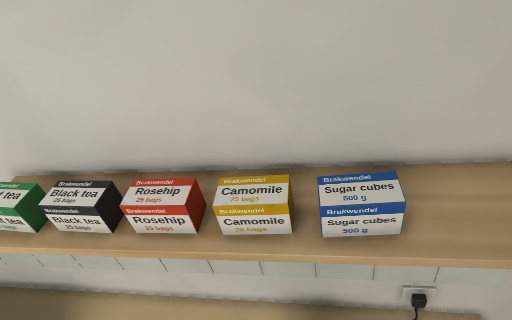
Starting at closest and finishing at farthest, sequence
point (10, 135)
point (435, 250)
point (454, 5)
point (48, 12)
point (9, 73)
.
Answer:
point (454, 5)
point (435, 250)
point (48, 12)
point (9, 73)
point (10, 135)

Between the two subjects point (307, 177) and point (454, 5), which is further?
point (307, 177)

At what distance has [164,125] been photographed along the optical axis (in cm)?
64.7

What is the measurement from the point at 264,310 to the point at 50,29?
3.068ft

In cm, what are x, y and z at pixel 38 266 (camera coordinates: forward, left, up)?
(113.6, 73.6, -36.0)

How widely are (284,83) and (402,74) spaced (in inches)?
7.12

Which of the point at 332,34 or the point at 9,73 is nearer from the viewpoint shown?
the point at 332,34

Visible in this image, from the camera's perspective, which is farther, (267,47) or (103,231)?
(103,231)

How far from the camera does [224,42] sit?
51.8 centimetres

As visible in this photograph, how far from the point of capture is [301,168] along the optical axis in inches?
26.19

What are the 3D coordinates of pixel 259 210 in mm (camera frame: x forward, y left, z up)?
(520, -5, -78)

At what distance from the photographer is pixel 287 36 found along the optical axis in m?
0.498

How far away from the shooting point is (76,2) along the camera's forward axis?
508 mm

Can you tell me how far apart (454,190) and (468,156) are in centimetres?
8.1

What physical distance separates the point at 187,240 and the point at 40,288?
3.446 ft

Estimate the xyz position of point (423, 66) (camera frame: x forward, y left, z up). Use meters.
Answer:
(0.500, -0.249, 0.139)

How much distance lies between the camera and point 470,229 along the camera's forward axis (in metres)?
0.504

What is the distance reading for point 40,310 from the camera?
1204 millimetres

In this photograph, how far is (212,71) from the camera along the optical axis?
554 millimetres

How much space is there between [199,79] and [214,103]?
51 millimetres

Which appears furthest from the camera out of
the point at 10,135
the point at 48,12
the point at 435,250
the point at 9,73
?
the point at 10,135

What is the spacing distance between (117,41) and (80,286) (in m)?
1.020

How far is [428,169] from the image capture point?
23.88 inches
